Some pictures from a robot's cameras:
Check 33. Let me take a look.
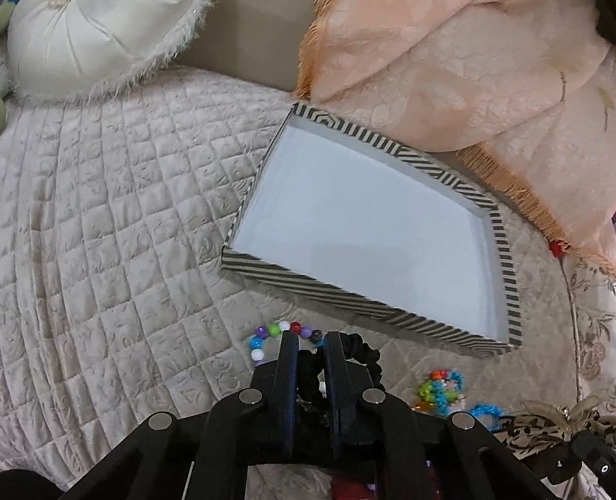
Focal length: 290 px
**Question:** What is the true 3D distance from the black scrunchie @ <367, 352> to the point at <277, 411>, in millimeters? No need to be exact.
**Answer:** 74 millimetres

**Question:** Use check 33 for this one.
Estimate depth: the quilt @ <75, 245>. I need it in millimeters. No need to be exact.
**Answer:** 200 millimetres

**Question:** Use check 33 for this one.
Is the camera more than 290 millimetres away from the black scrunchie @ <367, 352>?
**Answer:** no

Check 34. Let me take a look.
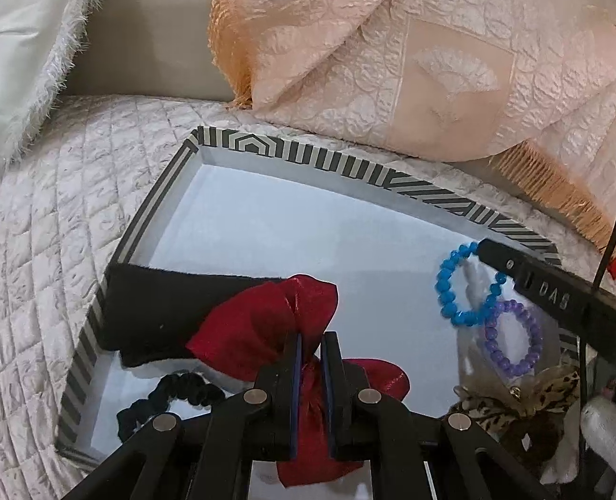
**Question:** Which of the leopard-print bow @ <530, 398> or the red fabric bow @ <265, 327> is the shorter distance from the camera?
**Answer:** the red fabric bow

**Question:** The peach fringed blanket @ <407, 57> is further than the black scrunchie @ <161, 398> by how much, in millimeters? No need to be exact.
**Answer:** 86 millimetres

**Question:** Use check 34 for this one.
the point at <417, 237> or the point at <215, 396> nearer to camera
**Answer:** the point at <215, 396>

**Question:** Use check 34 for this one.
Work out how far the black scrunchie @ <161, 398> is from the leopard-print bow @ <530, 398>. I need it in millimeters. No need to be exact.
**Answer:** 234 millimetres

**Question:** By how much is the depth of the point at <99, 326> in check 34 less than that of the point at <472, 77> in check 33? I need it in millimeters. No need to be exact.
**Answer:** 209 millimetres

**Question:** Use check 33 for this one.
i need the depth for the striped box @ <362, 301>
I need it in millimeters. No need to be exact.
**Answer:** 226 millimetres

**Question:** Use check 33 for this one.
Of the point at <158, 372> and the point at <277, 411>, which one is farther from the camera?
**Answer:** the point at <158, 372>

